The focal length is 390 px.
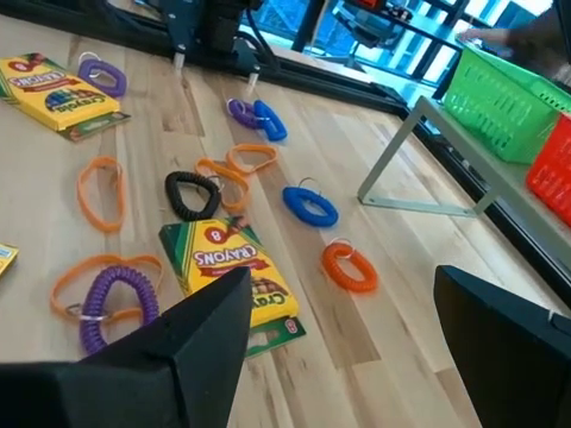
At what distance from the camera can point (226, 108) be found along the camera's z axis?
1.615 feet

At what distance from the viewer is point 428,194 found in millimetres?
536

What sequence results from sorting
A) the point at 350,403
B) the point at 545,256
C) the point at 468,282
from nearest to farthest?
the point at 468,282 < the point at 350,403 < the point at 545,256

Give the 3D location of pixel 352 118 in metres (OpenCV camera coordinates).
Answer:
(0.114, -0.161, 0.635)

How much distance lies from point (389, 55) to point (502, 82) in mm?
3617

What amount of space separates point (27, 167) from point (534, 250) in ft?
1.884

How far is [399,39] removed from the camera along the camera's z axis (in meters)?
3.448

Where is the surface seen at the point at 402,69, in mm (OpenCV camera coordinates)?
(1137, -1399, 3610)

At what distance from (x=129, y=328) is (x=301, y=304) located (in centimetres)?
12.6

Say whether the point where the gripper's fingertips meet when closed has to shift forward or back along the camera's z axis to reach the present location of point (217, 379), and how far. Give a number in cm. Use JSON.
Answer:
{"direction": "back", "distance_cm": 3.0}

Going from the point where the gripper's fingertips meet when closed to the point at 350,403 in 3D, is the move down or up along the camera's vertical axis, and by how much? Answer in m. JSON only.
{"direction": "down", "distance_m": 0.110}

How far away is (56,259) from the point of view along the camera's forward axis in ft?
0.840

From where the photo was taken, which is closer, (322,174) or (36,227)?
(36,227)

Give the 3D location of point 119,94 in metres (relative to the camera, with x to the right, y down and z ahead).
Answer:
(-0.176, -0.127, 0.418)

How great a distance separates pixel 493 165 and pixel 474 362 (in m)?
0.262

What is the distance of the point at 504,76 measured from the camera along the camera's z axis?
1.011 ft

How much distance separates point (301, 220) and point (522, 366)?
317 millimetres

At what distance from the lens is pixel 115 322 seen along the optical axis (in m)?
0.239

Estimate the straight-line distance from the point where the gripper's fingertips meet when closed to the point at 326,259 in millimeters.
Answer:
240

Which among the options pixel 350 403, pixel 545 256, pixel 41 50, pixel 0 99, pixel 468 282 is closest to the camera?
pixel 468 282

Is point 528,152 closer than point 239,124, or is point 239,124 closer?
point 528,152

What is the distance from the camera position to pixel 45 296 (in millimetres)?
237

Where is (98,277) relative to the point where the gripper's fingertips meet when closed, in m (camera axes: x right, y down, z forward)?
(-0.131, 0.020, 0.129)

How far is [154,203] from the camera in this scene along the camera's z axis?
1.065 ft

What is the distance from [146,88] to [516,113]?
1.278 ft

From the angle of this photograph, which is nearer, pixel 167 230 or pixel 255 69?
pixel 167 230

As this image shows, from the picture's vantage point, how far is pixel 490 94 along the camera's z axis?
325 mm
